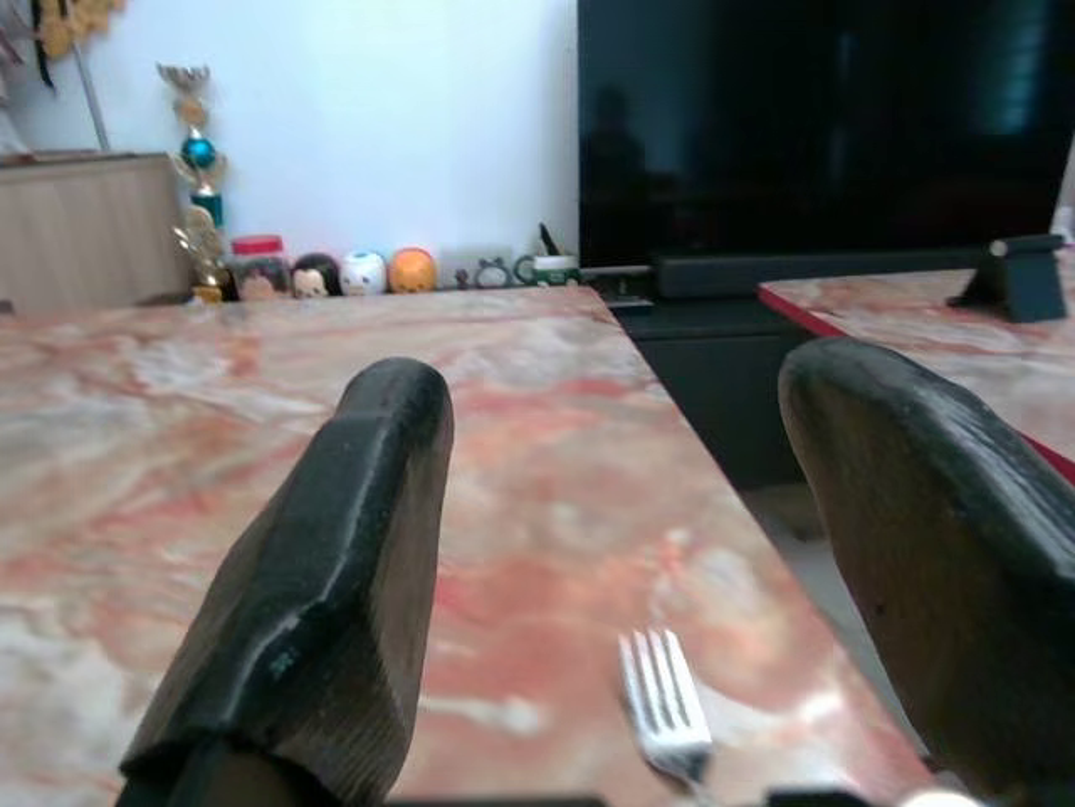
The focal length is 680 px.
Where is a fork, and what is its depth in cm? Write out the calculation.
Location: (659, 685)
Endpoints: (636, 728), (701, 707)
Apparent size = √((701 - 636)² + (728 - 707)²) = 68 px
Real size ≈ 2.6 cm
Depth = focal length · real size / apparent size = 680 · 2.6 / 68 = 26.0 cm
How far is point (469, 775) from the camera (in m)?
0.230
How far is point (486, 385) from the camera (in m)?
0.574
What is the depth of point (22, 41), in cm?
132.1
